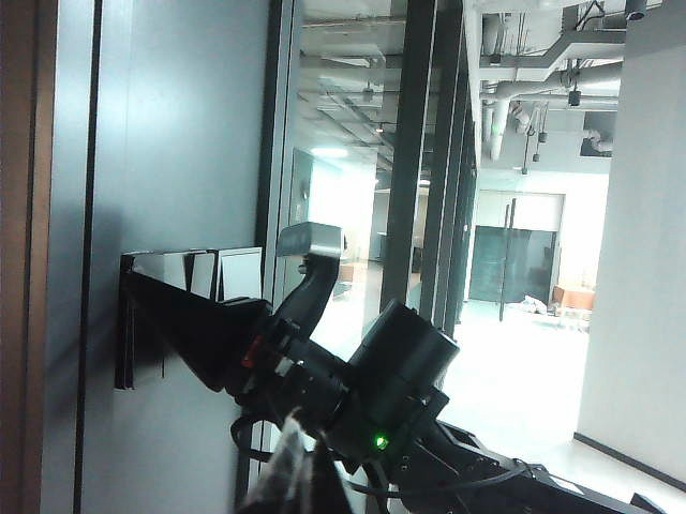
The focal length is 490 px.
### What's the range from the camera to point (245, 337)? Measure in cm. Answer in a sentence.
In camera coordinates, point (245, 337) has a depth of 29.8 centimeters.

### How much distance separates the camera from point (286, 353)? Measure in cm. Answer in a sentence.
The distance between the lens and point (286, 353) is 29.8 centimeters.

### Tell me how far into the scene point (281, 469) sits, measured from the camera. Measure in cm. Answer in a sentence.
Measured from the camera, point (281, 469) is 8.4 centimeters away.

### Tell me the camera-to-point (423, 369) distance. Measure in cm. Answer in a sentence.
Measured from the camera, point (423, 369) is 33.3 centimeters away.

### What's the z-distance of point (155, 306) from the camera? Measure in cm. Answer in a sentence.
Point (155, 306) appears at a camera distance of 29.2 centimeters.

